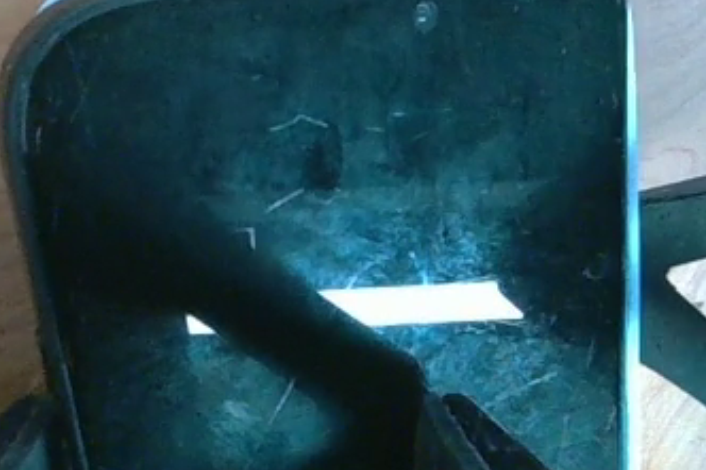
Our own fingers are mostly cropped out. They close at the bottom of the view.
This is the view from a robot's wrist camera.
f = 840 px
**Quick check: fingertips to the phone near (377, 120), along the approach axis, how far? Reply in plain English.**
To be level with the phone near (377, 120), the gripper must still advance 0.012m.

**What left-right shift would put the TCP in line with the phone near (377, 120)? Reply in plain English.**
The left/right gap between the gripper fingers and the phone near (377, 120) measures 0.014m to the right.

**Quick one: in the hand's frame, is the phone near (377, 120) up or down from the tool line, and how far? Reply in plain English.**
In the eye-in-hand camera, the up/down gap between the gripper's aim and the phone near (377, 120) is 0.036m up.

